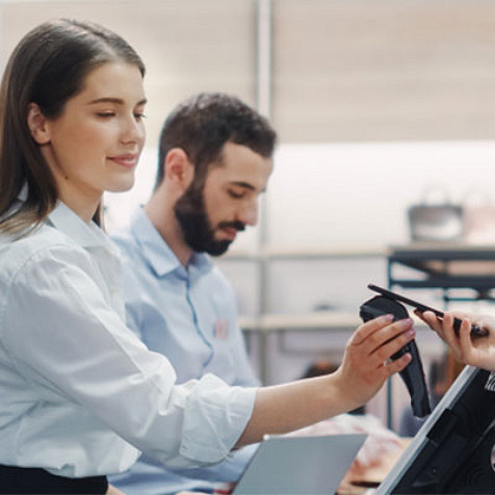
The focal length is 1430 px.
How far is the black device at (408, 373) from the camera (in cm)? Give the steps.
Endpoints: (369, 299), (431, 411)
Real size: about 17.0 cm
Size in pixels = sqrt((431 - 369)^2 + (411 - 299)^2) = 128 px
Depth = focal length * real size / size in pixels = 1430 * 17.0 / 128 = 189.9 cm
